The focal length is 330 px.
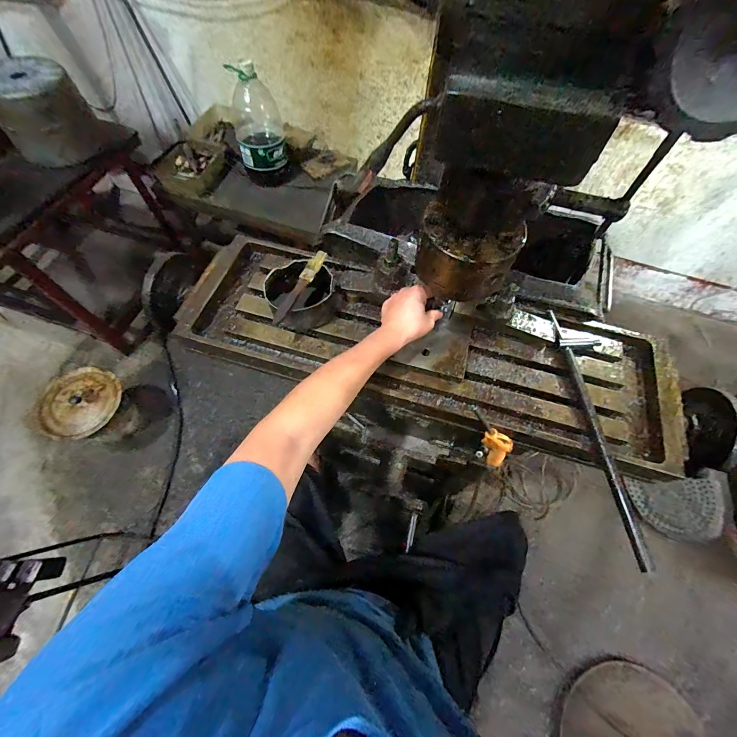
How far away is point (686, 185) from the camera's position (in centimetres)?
127.5

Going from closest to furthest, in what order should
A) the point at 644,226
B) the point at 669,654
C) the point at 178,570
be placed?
the point at 178,570, the point at 669,654, the point at 644,226

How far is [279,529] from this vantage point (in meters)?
0.29

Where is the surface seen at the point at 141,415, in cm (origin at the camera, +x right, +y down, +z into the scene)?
(-90.3, 18.6, 132.8)

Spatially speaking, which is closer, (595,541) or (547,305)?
(547,305)

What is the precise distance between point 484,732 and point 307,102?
7.900 ft

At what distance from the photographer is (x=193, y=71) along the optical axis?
145.7 cm

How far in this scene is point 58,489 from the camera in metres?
1.28

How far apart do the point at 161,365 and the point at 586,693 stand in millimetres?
1939

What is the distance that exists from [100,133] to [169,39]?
677mm

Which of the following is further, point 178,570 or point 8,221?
point 8,221

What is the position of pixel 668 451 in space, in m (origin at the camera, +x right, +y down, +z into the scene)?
(0.440, 0.122, 0.489)

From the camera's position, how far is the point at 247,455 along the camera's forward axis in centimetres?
31.6

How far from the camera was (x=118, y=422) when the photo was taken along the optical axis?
4.225 ft

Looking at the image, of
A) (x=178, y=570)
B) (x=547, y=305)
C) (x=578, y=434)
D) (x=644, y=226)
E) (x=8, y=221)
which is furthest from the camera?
(x=644, y=226)

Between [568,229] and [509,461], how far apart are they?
0.95 metres

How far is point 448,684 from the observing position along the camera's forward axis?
1.547 ft

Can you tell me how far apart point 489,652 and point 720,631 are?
3.908 feet

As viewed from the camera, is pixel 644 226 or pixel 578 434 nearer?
pixel 578 434

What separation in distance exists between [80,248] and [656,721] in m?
3.09

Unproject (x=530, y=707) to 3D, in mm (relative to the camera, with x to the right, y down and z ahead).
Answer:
(505, 1061, 1042)

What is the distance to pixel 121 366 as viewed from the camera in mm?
1433

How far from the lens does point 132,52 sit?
57.38 inches
